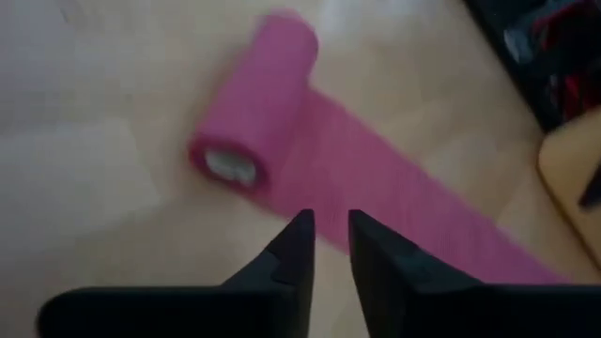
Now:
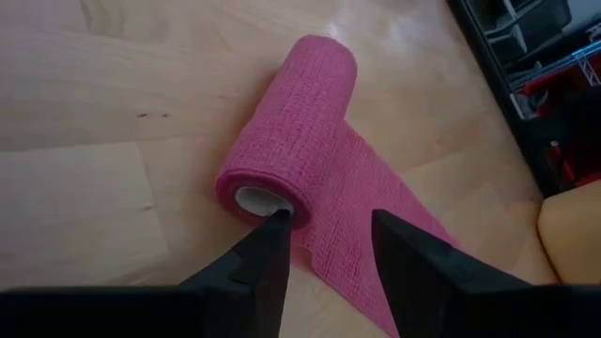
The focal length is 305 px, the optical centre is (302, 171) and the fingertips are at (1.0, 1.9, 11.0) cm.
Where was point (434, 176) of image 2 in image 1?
[415, 125]
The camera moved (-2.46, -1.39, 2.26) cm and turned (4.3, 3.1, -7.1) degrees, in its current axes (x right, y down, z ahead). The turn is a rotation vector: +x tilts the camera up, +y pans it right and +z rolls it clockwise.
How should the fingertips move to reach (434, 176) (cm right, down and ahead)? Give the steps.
In image 1: (415, 125)
Lens distortion: small
Corrected for the turn = (415, 125) rotated by (-4.3, -3.1, 7.1) degrees = (399, 162)
Shift in x = 399 - 434 = -35 px
Pixels from centre = 399 - 302 = 97 px
Depth = (focal length * move right - pixels from centre * move ahead) / shift = (305 * (-2.46) - 97 * 2.26) / (-35) = (-750.3 - 219.22) / (-35) = -969.52 / (-35) = 27.7 cm
Right of the camera = (x - centre x) * depth / focal length = (434 - 302) * 27.7 / 305 = 12.0 cm
Down from the camera = (y - centre y) * depth / focal length = (176 - 171) * 27.7 / 305 = 0.5 cm
From the fingertips = (right, down, depth) - fingertips = (12.0, 0.5, 27.7) - (1.0, 1.9, 11.0) = (11.0, -1.4, 16.7) cm
Is that point where the fingertips would close? no
